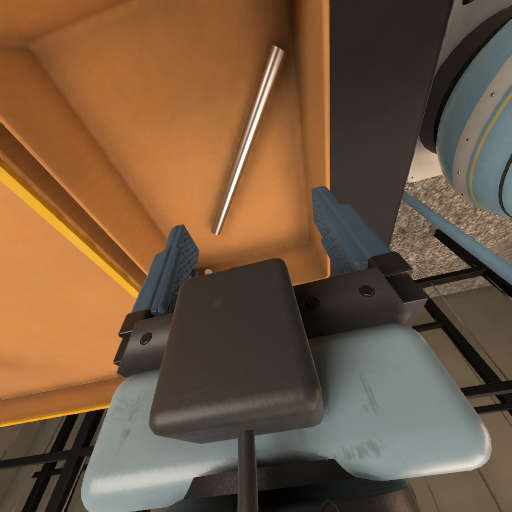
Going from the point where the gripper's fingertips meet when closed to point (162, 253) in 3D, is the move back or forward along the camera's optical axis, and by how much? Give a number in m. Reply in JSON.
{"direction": "back", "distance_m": 0.028}

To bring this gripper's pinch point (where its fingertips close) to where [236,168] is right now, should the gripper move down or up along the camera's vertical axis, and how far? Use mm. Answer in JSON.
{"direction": "up", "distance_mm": 82}

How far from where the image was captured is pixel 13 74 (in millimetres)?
162

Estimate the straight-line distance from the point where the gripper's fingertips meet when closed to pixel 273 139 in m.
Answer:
0.150

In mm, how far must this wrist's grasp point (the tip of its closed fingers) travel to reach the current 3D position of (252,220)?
170

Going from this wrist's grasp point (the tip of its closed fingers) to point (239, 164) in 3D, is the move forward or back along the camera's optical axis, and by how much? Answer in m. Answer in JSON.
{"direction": "forward", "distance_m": 0.093}

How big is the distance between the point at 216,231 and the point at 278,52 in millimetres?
211

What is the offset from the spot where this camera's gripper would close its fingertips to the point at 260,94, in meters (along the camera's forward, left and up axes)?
(0.050, -0.009, 0.137)

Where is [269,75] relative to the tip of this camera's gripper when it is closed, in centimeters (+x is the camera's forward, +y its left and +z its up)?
(4.0, -1.7, 14.8)

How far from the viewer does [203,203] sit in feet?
0.973

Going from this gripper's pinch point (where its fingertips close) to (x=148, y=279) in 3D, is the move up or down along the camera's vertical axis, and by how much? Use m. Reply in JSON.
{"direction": "down", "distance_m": 0.039}

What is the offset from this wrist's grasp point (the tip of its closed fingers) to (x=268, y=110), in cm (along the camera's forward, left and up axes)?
(7.2, -1.8, 13.7)

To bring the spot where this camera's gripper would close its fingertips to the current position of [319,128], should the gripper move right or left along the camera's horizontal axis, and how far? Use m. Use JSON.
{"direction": "right", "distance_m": 0.060}

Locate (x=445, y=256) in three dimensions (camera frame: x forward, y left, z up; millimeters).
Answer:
(1533, -1423, -4)

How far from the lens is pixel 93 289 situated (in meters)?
0.399

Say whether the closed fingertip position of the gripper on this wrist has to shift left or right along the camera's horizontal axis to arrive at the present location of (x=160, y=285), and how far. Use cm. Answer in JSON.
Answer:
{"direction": "left", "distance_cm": 4.7}

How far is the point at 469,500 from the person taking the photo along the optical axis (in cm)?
111.3

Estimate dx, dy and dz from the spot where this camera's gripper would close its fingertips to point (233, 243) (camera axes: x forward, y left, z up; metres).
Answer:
(0.195, 0.034, -0.004)
